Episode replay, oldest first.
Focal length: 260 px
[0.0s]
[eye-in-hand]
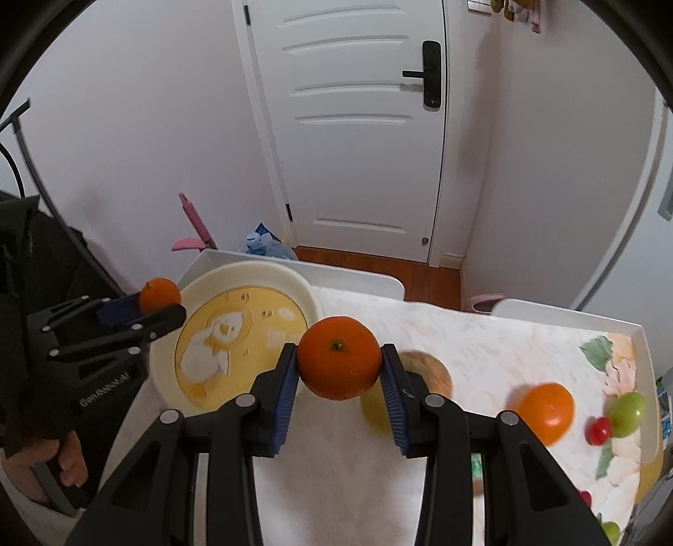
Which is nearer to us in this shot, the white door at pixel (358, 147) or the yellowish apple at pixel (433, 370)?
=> The yellowish apple.
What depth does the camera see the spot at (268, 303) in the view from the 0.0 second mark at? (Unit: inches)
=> 11.4in.
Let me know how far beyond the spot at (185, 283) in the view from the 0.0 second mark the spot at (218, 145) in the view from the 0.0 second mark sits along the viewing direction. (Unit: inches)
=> 19.9in.
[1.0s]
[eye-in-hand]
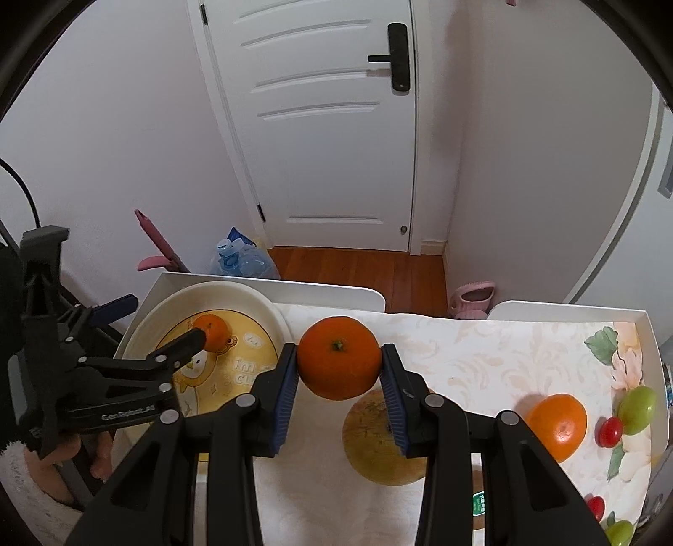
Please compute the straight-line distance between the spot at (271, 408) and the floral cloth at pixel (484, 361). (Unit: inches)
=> 7.9in.
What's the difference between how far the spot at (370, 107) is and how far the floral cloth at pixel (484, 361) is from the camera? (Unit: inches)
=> 22.6in.
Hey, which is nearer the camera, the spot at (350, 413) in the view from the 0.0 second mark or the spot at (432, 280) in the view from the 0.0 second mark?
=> The spot at (350, 413) in the view from the 0.0 second mark.
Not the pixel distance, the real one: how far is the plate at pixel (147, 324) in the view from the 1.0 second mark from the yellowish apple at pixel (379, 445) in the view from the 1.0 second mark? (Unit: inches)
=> 10.2in.
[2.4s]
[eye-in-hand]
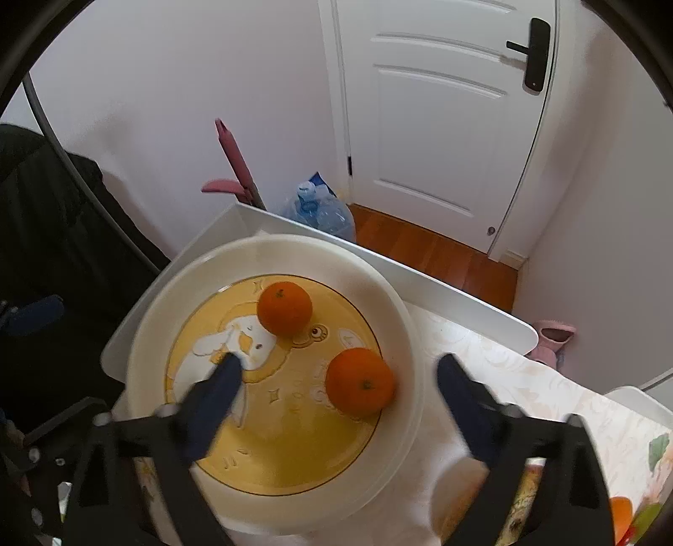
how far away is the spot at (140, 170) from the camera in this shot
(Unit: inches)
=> 16.7in.
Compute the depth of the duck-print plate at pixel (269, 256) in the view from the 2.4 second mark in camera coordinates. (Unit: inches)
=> 7.6in.
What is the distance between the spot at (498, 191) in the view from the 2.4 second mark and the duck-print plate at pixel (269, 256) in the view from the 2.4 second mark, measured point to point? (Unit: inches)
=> 39.3in.
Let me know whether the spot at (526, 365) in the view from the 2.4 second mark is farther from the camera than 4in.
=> Yes.
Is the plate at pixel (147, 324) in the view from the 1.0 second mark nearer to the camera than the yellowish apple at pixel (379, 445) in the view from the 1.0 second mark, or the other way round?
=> The yellowish apple.
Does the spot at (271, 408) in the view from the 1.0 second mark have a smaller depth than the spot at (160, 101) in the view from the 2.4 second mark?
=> Yes.
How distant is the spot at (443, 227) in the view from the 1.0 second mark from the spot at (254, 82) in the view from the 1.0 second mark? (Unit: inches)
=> 41.7in.
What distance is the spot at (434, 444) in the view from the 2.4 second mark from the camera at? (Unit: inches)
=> 5.1in.
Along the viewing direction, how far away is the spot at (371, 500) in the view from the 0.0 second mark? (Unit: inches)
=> 6.0in.
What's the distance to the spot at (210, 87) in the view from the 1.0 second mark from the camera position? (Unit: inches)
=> 28.3in.
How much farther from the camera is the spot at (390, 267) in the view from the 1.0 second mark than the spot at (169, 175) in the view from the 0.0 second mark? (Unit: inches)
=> 25.2in.
